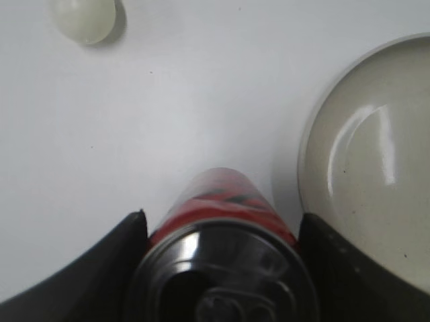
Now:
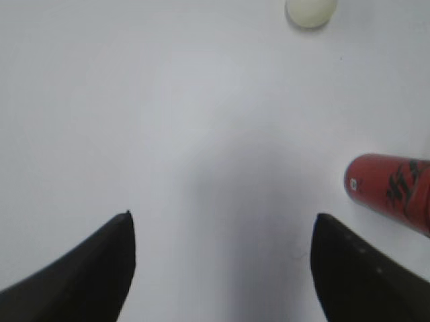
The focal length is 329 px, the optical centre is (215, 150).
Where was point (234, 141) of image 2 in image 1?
[46, 194]
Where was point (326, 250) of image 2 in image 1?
on the gripper
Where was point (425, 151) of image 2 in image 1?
[282, 161]
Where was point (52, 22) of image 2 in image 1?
out of view
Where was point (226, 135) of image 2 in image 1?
[33, 190]
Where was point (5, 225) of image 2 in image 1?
out of view
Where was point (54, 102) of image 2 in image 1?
out of view
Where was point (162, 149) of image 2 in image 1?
out of view
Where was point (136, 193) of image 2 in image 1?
out of view
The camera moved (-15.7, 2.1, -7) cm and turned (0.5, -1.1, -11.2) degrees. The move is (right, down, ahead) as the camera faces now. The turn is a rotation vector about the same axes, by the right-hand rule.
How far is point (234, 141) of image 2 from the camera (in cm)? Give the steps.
Same point in image 1: (46, 194)
Lens distortion: small
Without the rotation = (46, 194) rotated by (-0.5, 1.1, 11.2) degrees = (48, 164)
Shift in x = 48 - 234 = -186 px
Pixels from centre = 48 - 215 = -167 px
Depth = (focal length · move right - pixels from centre · move ahead) / shift = (329 · (-15.7) - (-167) · (-7)) / (-186) = (-5165.3 - 1169) / (-186) = -6334.3 / (-186) = 34.1 cm
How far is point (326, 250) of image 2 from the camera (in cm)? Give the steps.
Same point in image 1: it moves with the camera, so can't triangulate
Estimated depth ≈ 10.5 cm
